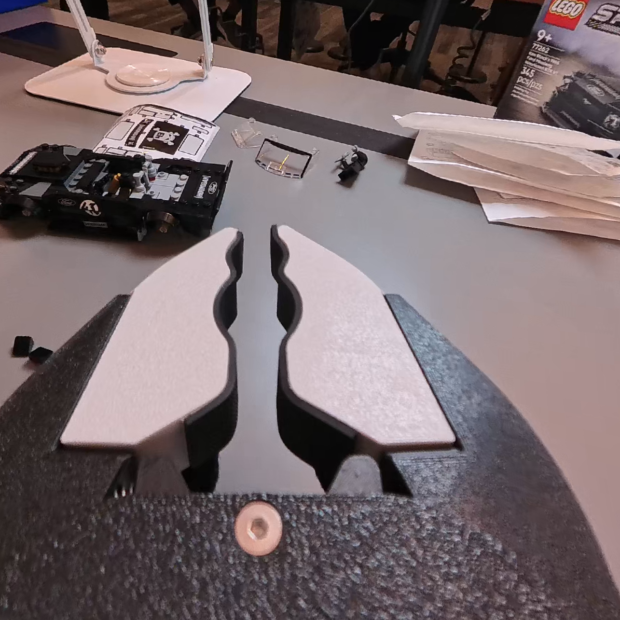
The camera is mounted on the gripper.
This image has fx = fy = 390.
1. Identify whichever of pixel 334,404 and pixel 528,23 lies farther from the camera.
Ranking pixel 334,404 and pixel 528,23 by depth, the farther comes out as pixel 528,23.
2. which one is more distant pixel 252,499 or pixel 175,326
Comparing how far pixel 252,499 and pixel 175,326 are from the camera, the farther is pixel 175,326.
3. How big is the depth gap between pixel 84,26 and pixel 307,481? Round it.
Seen from the camera, pixel 84,26 lies further off than pixel 307,481 by about 19 centimeters.
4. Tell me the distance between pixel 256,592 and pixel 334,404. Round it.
The real-world distance between pixel 256,592 and pixel 334,404 is approximately 3 centimeters.
